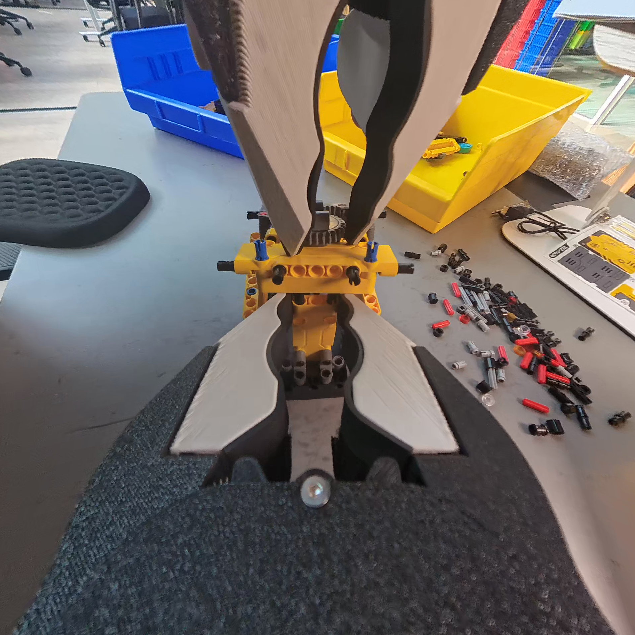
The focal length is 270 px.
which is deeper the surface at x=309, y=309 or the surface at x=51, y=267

the surface at x=51, y=267

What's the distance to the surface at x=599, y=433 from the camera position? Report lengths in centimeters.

around 18 cm

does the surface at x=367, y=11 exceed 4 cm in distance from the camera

yes

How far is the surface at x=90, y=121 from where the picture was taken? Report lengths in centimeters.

around 43 cm

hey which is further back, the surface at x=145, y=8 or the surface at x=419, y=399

the surface at x=145, y=8

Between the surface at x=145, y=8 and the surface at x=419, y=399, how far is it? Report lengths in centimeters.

around 353 cm

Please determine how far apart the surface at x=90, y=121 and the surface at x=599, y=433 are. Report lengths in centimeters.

around 72 cm

